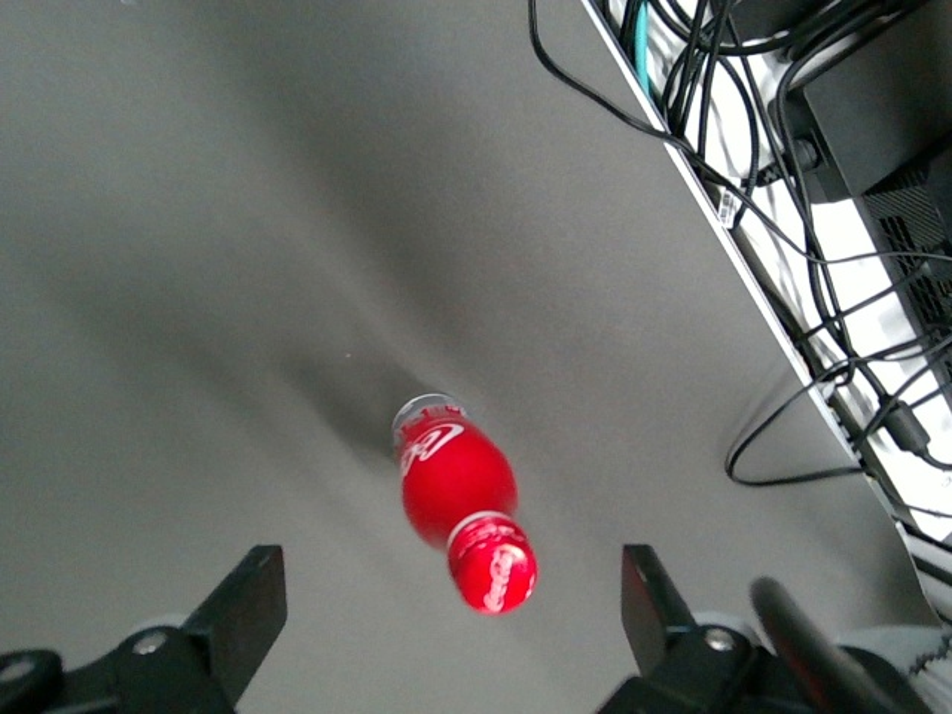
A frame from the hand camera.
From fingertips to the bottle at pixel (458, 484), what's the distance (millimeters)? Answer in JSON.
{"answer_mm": 73}

